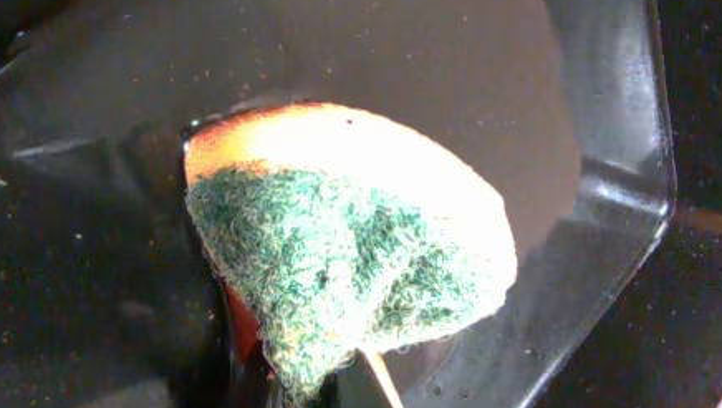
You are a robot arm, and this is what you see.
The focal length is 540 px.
Where along the depth axis is the spot at pixel (295, 148), counting from the camera?
A. 3.4 in B. 0.8 in C. 1.3 in D. 2.1 in
=> A.
Estimate depth: the green-and-orange sponge at (348, 251).
A. 2.0 in B. 3.4 in
=> B.
The spot at pixel (442, 256): more than 2 in from the lens or not?
A. No B. Yes
=> B.
In this picture, how far from the camera is the spot at pixel (9, 106)?
A. 2.7 in B. 4.8 in
=> A.
From this vantage point, how far off is the spot at pixel (65, 334)?
A. 8.7 in B. 5.3 in C. 3.3 in D. 14.2 in
=> C.
Please determine how far apart the spot at pixel (199, 407) and the green-and-orange sponge at (348, 251) are.
A. 0.9 in B. 1.9 in C. 3.9 in
=> B.
In this picture, how far from the camera is the spot at pixel (707, 173)?
A. 5.2 in B. 7.5 in
=> B.
